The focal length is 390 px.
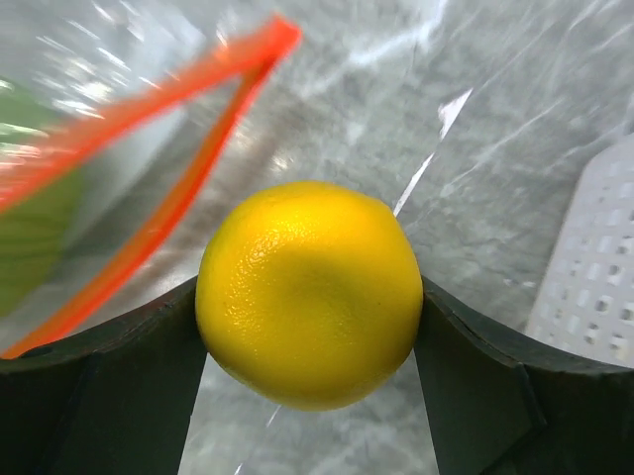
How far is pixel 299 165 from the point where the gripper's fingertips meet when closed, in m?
0.06

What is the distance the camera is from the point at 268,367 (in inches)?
4.33

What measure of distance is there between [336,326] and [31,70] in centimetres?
18.1

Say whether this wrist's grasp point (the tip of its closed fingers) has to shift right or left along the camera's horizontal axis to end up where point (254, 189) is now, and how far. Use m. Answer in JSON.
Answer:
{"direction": "left", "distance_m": 0.028}

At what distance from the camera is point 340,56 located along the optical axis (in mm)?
184

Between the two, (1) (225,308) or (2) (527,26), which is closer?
(1) (225,308)

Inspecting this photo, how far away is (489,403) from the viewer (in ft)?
0.24

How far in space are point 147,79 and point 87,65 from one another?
1.07 inches

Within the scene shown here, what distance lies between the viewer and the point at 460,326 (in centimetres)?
9.4

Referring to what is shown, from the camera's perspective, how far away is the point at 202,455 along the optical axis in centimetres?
19.4

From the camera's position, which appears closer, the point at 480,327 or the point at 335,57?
the point at 480,327

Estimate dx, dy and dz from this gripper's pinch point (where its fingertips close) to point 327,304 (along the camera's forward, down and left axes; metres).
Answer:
(-0.038, 0.001, -0.006)

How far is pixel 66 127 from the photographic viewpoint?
0.18 m

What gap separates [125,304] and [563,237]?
218mm

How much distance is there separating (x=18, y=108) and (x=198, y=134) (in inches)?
3.21

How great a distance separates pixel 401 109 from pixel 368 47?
33 mm

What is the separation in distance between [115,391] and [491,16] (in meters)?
0.21

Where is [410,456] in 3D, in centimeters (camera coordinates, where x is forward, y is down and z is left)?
(20.1, 11.5, -4.5)

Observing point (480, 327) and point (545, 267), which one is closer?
point (480, 327)

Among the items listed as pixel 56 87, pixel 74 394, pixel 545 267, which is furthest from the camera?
pixel 545 267

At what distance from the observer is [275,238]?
0.11 meters

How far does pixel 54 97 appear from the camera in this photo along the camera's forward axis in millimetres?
176

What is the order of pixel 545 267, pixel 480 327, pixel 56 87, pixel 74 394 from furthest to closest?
pixel 545 267 > pixel 56 87 > pixel 480 327 > pixel 74 394

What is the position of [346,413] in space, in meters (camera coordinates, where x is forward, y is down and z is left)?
(0.197, 0.090, -0.011)

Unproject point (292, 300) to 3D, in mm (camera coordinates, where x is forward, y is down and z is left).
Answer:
(110, 18, 9)

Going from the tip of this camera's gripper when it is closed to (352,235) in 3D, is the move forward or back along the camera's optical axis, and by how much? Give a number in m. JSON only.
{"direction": "back", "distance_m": 0.037}

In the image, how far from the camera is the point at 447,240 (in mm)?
194
